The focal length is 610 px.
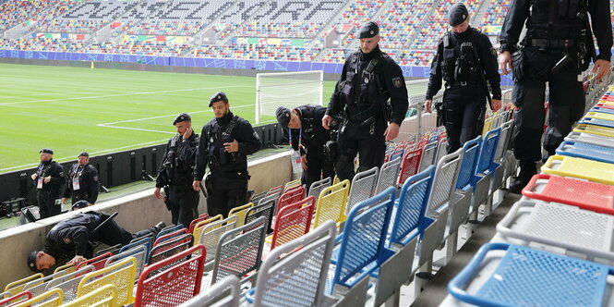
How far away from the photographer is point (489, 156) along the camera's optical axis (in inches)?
194

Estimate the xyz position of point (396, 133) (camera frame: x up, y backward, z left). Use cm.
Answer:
(18, -568, -83)

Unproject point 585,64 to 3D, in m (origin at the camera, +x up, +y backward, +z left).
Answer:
(0.71, -4.83, -2.21)

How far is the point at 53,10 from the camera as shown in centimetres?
6122

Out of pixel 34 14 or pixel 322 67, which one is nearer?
pixel 322 67

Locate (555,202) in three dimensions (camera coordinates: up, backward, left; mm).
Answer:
(-163, -2051, -836)

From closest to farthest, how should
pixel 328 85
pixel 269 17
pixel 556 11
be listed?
pixel 556 11, pixel 328 85, pixel 269 17

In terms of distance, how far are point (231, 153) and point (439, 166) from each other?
503cm

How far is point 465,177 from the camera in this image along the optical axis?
14.5 feet

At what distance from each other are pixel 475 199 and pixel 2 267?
6.57 m

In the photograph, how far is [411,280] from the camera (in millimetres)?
3566

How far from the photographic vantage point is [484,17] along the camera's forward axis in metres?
42.5

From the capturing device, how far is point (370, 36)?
5672mm

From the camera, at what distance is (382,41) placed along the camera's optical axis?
146ft

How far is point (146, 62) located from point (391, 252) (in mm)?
45625

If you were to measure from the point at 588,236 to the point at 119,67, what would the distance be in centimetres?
4815

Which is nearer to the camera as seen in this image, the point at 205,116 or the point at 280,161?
the point at 280,161

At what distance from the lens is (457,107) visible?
19.0ft

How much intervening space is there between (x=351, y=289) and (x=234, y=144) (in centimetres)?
551

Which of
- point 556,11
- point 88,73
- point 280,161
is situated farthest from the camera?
point 88,73

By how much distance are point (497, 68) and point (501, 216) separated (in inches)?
72.5

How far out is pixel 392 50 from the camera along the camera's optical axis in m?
42.5

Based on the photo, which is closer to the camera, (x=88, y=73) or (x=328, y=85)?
(x=328, y=85)
